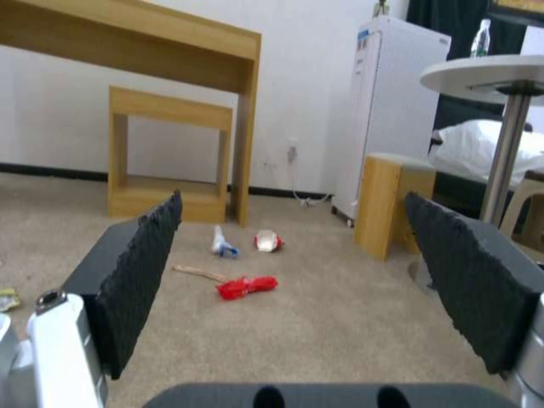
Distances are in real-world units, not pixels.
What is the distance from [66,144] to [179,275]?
1.321 m

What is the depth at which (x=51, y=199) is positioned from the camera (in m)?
1.422

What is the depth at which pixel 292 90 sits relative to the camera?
7.006ft

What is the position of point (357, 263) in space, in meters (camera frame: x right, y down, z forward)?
(0.430, 0.224, 1.359)

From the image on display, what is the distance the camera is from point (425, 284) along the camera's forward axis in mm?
1251

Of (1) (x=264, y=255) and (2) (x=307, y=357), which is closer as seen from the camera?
(2) (x=307, y=357)

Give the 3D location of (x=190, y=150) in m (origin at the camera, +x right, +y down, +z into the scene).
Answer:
(-0.594, -0.290, 1.966)

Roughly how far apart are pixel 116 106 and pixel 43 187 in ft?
2.286

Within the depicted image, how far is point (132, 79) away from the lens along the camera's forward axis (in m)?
1.798

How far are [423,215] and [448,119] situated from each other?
3.044 metres

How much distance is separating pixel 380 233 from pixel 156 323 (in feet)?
3.748

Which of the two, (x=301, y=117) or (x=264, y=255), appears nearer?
(x=264, y=255)

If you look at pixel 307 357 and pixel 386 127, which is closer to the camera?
pixel 307 357

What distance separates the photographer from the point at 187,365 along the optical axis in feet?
2.181

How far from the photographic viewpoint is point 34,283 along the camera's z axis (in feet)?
2.720

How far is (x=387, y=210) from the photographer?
55.86 inches

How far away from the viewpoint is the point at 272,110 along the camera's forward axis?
211.5 cm

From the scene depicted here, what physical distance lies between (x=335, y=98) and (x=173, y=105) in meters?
1.385

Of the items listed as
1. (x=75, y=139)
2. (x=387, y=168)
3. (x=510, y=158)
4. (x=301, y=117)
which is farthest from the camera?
(x=301, y=117)

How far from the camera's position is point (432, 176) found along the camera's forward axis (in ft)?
4.836

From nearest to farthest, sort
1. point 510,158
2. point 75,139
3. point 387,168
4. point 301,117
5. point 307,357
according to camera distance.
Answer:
1. point 307,357
2. point 510,158
3. point 387,168
4. point 75,139
5. point 301,117

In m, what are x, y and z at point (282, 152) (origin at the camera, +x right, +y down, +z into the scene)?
(0.083, -0.309, 2.194)

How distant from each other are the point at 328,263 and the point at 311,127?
115.7 centimetres
